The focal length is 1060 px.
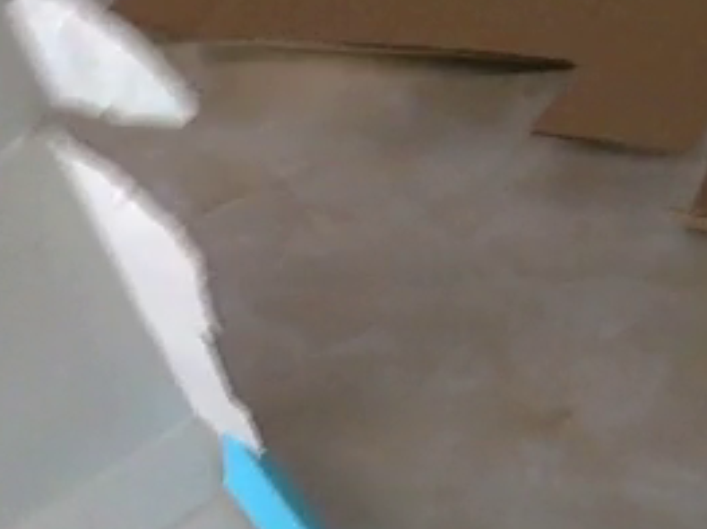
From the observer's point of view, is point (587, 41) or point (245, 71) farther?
point (245, 71)

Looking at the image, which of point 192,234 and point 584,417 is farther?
point 192,234

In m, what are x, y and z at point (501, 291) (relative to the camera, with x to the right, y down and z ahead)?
(0.041, 0.008, 0.308)

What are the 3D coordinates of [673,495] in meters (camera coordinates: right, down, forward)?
(0.075, 0.055, 0.256)

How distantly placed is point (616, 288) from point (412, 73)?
121 millimetres

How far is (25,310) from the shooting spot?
0.639 ft

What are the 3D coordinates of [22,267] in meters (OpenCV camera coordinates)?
(-0.060, 0.000, 0.187)

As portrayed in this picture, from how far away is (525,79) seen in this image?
1.202 feet

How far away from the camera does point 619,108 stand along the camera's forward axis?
0.329 m

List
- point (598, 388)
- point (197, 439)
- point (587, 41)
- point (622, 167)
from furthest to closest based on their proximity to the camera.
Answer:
point (587, 41), point (622, 167), point (598, 388), point (197, 439)

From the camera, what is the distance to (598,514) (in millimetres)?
256

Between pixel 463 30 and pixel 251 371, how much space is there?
15.2cm

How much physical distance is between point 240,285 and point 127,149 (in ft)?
0.298

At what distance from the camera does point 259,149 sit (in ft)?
1.219

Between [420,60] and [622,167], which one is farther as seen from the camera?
[420,60]

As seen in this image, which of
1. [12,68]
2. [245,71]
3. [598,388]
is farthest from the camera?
[245,71]

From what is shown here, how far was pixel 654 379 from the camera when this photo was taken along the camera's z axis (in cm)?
27.9

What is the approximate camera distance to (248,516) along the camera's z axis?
10.73 inches

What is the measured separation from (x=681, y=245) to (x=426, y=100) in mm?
105

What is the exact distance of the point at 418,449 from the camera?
0.911 ft

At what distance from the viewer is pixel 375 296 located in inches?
12.44

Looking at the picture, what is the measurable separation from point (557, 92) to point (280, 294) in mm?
114
